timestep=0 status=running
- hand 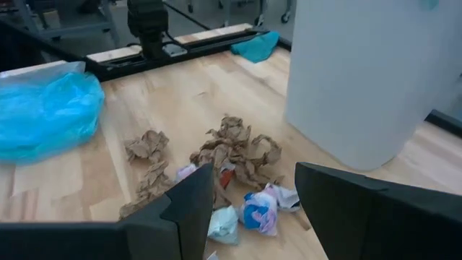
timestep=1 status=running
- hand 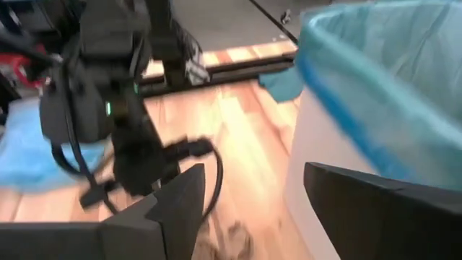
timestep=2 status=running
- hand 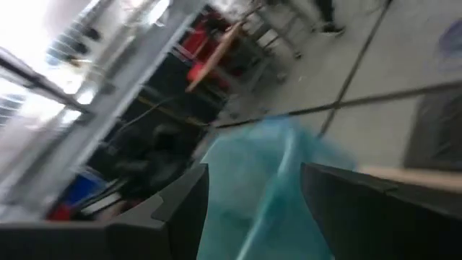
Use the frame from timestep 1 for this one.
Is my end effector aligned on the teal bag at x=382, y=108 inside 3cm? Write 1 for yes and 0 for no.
0
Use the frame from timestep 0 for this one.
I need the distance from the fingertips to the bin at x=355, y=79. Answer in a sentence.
The Euclidean distance from the gripper fingertips to the bin at x=355, y=79 is 24.6cm.
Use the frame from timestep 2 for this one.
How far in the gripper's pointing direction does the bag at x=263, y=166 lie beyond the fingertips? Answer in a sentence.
The remaining forward travel before the fingers are even with the bag at x=263, y=166 is 17.7cm.
